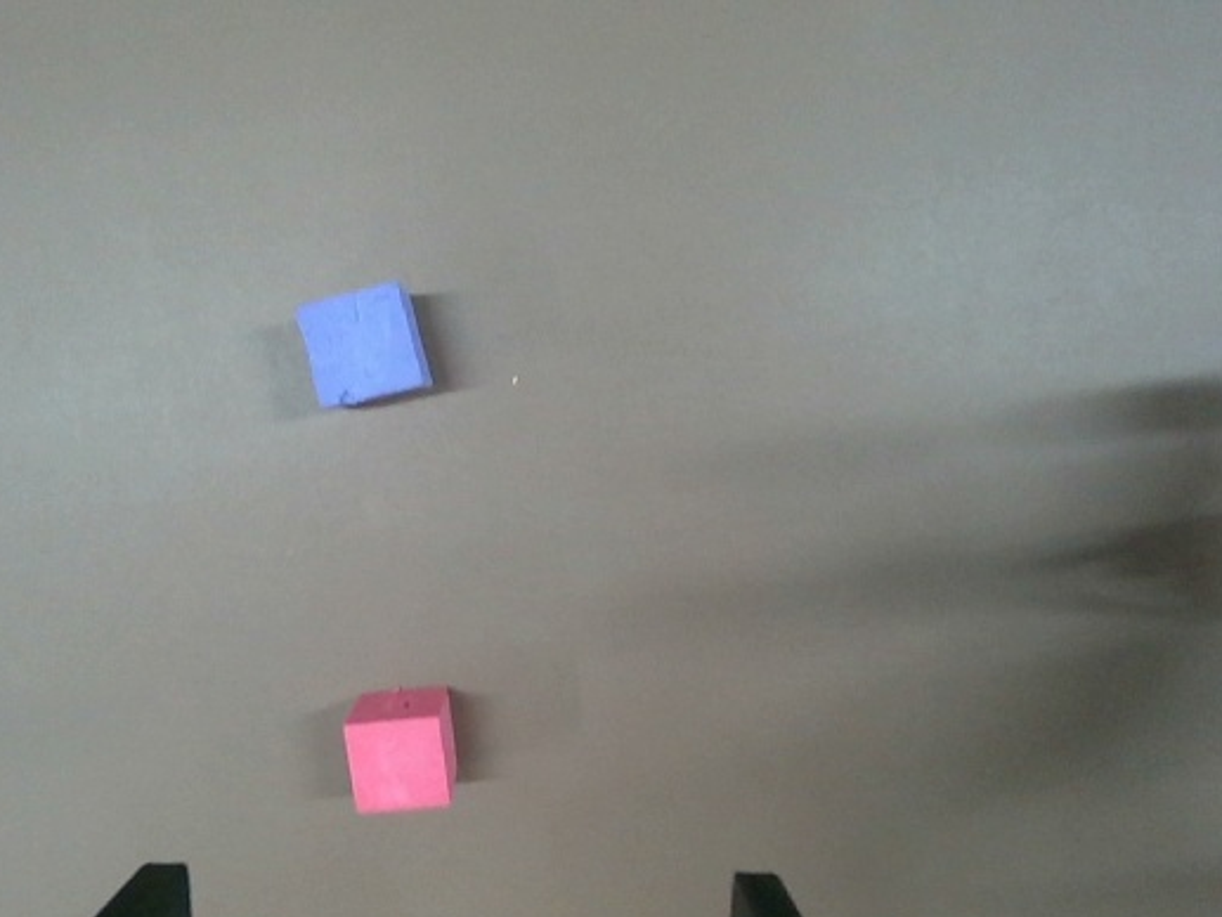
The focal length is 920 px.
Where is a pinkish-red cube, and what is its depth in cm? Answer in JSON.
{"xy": [395, 752], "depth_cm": 56.7}
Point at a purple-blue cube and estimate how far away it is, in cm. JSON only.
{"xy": [360, 346], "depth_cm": 52.0}
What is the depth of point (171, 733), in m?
0.625
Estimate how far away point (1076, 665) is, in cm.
61.1
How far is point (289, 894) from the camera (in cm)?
64.7
